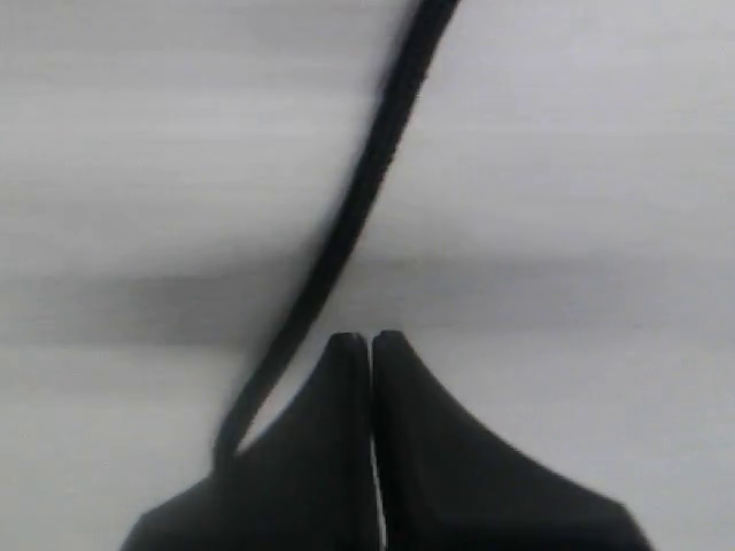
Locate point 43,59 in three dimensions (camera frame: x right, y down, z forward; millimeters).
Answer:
(-67, -40, 119)

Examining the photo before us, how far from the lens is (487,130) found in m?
0.127

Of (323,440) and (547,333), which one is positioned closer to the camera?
(323,440)

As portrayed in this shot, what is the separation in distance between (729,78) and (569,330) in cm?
6.9

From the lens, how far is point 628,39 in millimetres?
119

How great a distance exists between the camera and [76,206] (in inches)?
5.26

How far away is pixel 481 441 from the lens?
0.073 metres

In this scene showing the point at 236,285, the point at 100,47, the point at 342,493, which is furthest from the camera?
the point at 236,285

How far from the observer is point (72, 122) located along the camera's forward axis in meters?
0.125

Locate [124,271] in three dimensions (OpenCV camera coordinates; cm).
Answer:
(-6.0, 0.5, 14.1)

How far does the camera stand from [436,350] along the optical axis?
0.152 metres

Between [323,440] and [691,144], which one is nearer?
[323,440]

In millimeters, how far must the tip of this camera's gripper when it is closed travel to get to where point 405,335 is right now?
33

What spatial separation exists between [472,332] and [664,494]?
0.285 feet

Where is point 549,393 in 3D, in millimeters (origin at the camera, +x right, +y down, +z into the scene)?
(51, 40, 159)

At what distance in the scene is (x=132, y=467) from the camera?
0.170 meters

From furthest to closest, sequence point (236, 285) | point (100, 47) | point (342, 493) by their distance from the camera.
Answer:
point (236, 285), point (100, 47), point (342, 493)

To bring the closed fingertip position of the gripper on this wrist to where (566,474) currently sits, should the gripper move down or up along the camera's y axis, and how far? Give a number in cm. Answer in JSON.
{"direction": "down", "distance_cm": 3.6}

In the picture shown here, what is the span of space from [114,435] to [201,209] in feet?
0.254

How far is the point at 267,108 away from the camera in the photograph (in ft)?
0.407

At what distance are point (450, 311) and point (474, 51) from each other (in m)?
0.064

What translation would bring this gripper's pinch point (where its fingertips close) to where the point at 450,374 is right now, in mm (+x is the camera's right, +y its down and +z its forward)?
(22, 3, 36)

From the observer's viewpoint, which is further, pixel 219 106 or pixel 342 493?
pixel 219 106

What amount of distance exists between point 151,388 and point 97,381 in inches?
0.57

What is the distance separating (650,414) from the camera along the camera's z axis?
0.162 meters

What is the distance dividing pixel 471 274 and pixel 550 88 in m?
0.047

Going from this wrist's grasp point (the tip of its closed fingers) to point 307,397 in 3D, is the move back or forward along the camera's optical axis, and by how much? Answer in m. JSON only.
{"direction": "back", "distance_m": 0.032}
